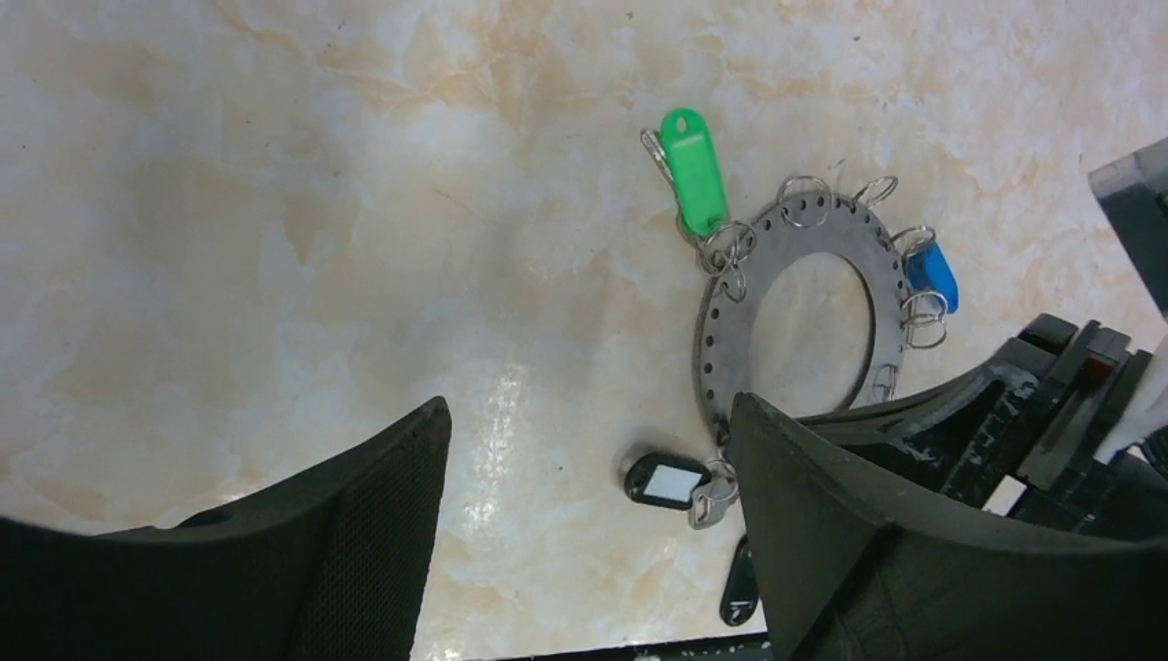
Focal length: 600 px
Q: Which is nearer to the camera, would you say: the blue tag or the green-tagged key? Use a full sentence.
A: In this photo, of the blue tag and the green-tagged key, the one closer to the camera is the green-tagged key.
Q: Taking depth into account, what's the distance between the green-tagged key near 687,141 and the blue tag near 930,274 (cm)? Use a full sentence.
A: A string stretched from the green-tagged key near 687,141 to the blue tag near 930,274 would measure 16.7 centimetres.
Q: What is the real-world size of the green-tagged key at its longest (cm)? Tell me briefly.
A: End to end, the green-tagged key spans about 4.9 centimetres.
